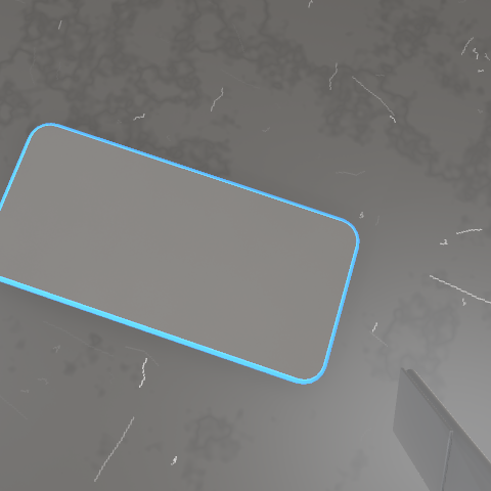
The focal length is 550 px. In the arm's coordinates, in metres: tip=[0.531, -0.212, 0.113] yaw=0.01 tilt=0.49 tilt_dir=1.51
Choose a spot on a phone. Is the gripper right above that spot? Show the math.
Phone: at (173, 252)
Going straight down, the gripper lands at: (169, 383)
Error right in the picture ≈ 0.001 m
Error up in the picture ≈ 0.057 m
Picture right, in the arm's axes = (cos(yaw), sin(yaw)) = (cos(0.01), sin(0.01)) = (1.000, 0.010)
Picture up, in the arm's axes = (-sin(yaw), cos(yaw)) = (-0.010, 1.000)
Move = error right * picture right + error up * picture up = 0.001 * (1.000, 0.010) + 0.057 * (-0.010, 1.000) = (0.000, 0.057) m
Goal = tip + move = (0.531, -0.212) + (0.000, 0.057) = (0.531, -0.155) m
Distance to move = sqrt(0.000^2 + 0.057^2) = 0.057 m
Lined up (within 0.02 m)? 0.057 >= 0.02, so no
